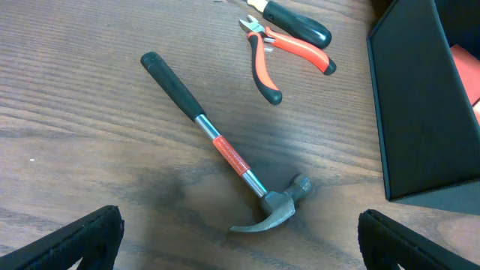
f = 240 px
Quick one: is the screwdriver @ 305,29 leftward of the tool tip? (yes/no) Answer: no
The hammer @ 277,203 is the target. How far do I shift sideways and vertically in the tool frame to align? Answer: right 2.5 cm and down 4.2 cm
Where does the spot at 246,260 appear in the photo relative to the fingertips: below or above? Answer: below
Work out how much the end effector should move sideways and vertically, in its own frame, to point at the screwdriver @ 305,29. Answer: right 6.4 cm and up 6.1 cm
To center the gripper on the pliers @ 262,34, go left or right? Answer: right
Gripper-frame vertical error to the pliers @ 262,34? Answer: up 5.6 cm
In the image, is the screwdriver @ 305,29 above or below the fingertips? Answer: above
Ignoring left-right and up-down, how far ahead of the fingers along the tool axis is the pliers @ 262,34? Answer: 19.2 cm
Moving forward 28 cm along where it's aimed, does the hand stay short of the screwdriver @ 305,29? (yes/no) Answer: no
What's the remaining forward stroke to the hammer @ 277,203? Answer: 5.7 cm
